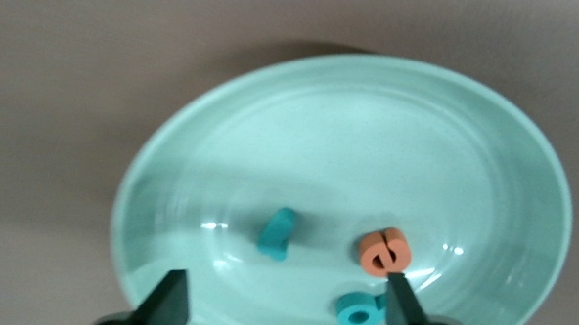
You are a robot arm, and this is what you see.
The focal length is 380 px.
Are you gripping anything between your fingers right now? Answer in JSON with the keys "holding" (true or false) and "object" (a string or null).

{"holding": false, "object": null}

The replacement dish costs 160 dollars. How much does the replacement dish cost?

The replacement dish costs 160 dollars.

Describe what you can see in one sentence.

A shallow pale green dish on a greyish-brown surface holds a few small teal and orange pieces, with dark gripper fingers at the bottom edge.

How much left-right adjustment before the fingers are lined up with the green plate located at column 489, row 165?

Roughly 3.5 in to the right.

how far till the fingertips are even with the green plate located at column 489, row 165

Around 0.3 in to go.

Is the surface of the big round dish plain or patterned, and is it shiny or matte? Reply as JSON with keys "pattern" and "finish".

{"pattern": "plain", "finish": "shiny"}

